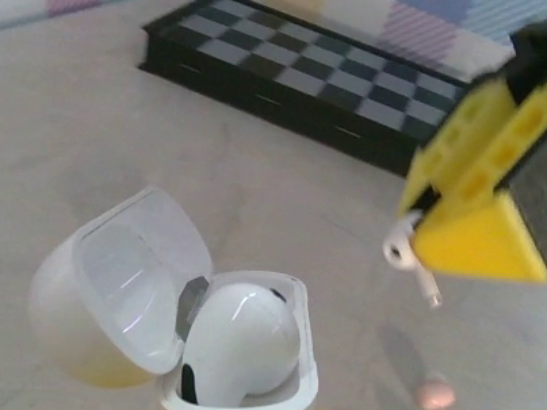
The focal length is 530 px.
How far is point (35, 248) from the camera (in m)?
0.327
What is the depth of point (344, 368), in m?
0.312
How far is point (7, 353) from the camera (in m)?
0.271
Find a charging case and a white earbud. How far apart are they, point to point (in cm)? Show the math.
Charging case: at (114, 297), depth: about 6.7 cm
White earbud: at (244, 337), depth: about 6.6 cm
Offset in the image plane: about 1.7 cm
Depth offset = 6.7 - 6.6 = 0.1 cm
Straight-line distance = sqrt(offset in the image plane^2 + depth offset^2) = sqrt(1.7^2 + 0.1^2) = 1.7 cm
